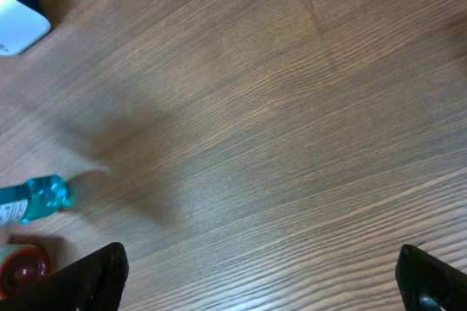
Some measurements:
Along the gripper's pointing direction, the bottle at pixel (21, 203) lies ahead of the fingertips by 18 centimeters.
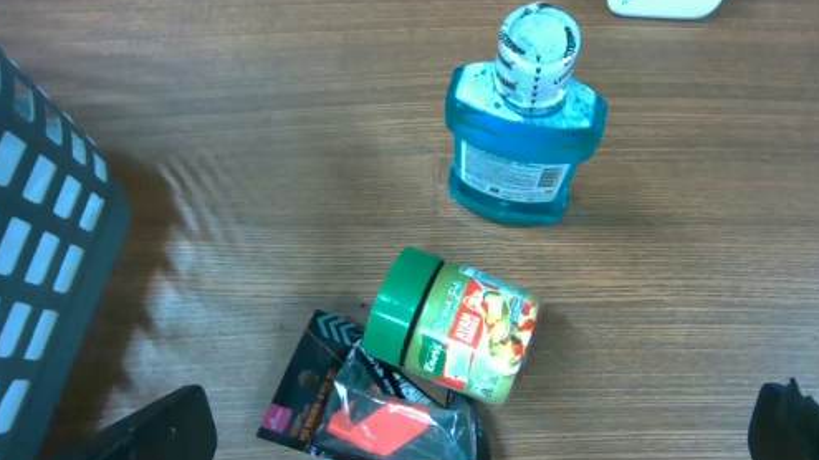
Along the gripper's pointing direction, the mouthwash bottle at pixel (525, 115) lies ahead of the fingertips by 16 centimeters.
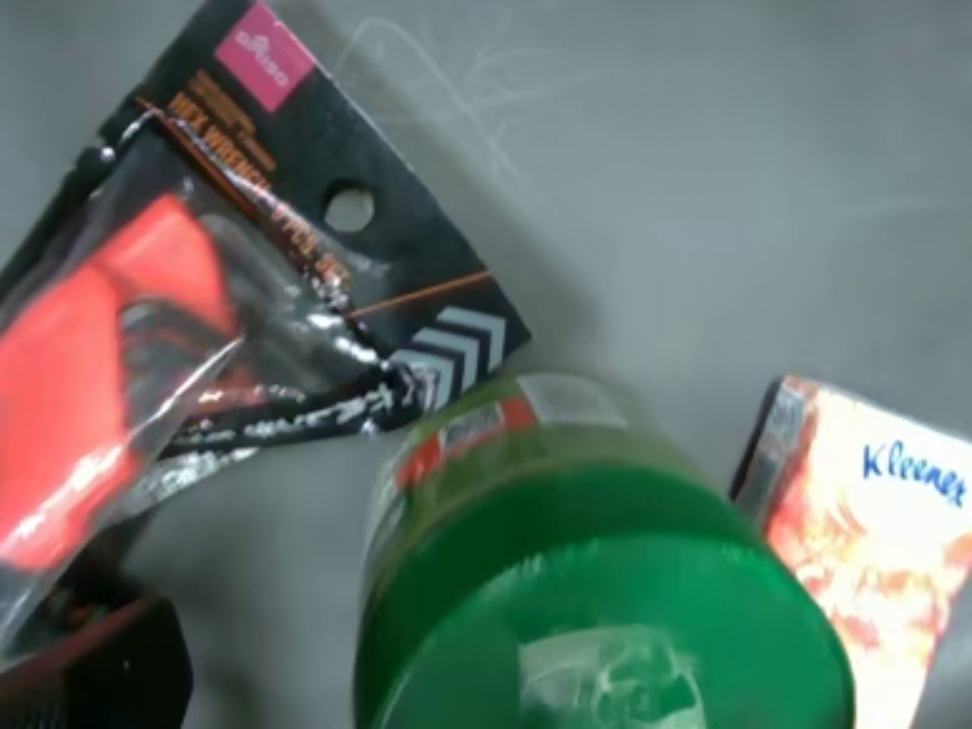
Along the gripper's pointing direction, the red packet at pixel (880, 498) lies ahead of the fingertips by 7 centimeters.
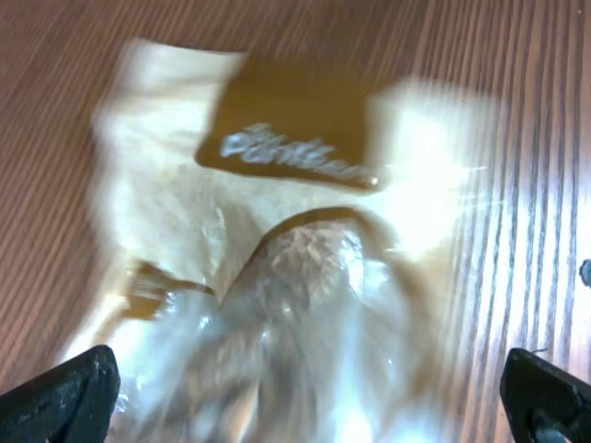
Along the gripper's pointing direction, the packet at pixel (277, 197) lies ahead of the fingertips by 10 centimeters.
